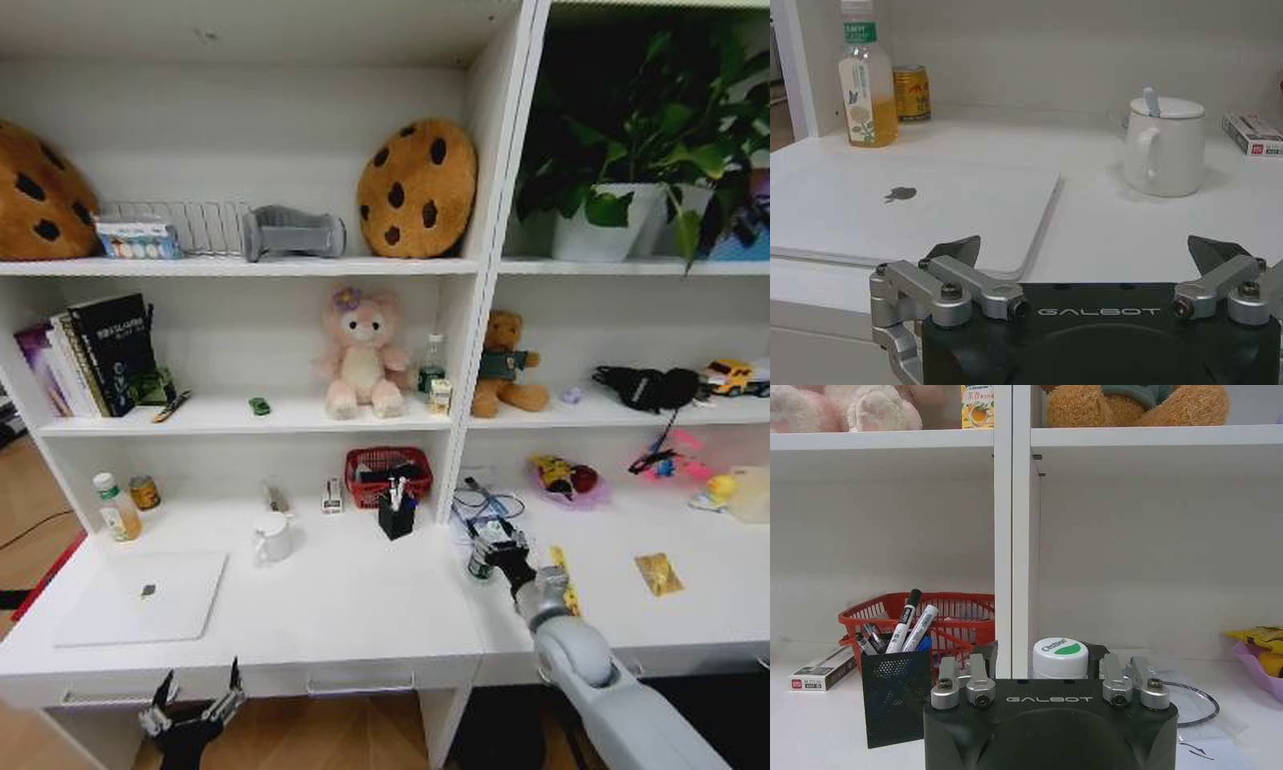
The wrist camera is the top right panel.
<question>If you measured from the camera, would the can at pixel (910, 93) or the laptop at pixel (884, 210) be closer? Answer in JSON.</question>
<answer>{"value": "laptop"}</answer>
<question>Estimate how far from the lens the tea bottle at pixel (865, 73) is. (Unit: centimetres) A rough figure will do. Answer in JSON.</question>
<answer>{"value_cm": 59}</answer>
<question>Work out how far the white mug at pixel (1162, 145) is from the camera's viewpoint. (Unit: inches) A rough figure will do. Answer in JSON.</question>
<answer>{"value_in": 19}</answer>
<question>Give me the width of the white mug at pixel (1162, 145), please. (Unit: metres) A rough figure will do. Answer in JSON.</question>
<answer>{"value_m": 0.09}</answer>
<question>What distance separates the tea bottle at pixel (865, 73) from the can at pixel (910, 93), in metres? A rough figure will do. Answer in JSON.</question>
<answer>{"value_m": 0.13}</answer>
